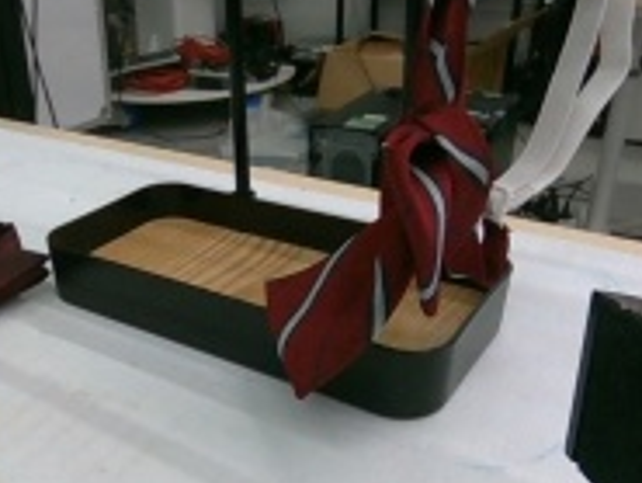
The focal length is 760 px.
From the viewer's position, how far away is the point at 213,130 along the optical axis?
2.87 meters

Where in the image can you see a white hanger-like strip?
(577, 53)

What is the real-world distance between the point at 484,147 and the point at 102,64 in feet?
8.46

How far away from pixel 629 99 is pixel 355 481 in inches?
64.55

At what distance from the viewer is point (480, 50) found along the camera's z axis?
2.58 meters

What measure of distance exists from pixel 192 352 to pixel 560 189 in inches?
79.07

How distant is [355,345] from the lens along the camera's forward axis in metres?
0.25

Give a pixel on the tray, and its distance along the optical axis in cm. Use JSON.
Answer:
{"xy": [272, 314], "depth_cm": 28.2}

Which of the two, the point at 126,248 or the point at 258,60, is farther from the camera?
the point at 258,60

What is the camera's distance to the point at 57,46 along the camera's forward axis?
2.43m

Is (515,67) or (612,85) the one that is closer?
(612,85)

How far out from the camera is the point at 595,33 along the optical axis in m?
0.26

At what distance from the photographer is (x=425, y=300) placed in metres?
0.23

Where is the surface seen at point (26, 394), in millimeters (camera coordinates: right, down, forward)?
(-116, 60, 282)

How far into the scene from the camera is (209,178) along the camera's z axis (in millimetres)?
513

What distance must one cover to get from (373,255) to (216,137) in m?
2.61

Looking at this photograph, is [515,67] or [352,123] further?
[515,67]

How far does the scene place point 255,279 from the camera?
35.9cm

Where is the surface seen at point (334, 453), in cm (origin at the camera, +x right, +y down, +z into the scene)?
(0.4, 7.3, 26.1)
